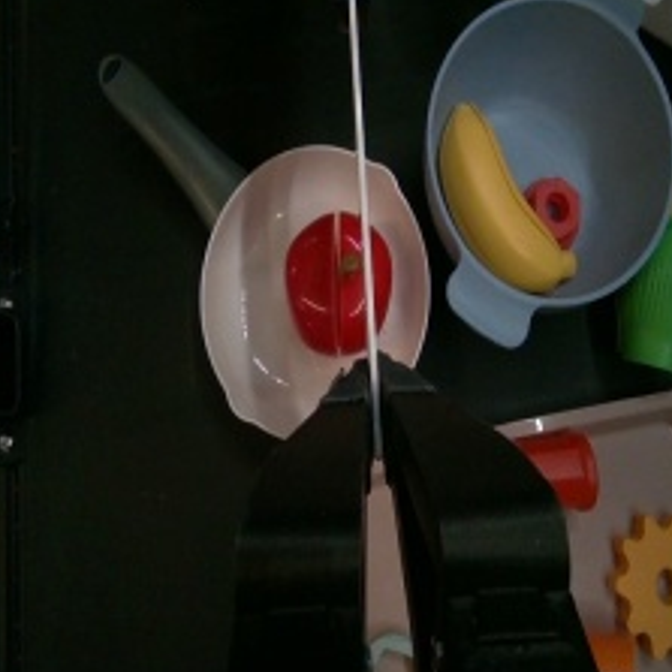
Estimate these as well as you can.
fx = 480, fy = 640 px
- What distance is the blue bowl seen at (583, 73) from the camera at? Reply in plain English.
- 9.7 inches or so.
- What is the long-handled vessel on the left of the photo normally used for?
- It is normally used for cooking food on a stove.
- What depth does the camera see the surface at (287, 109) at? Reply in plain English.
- Roughly 11.5 inches from the viewpoint.
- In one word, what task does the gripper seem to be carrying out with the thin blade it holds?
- Cutting
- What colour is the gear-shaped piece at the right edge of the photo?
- Yellow-orange
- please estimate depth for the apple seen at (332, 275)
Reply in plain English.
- Around 8.7 inches.
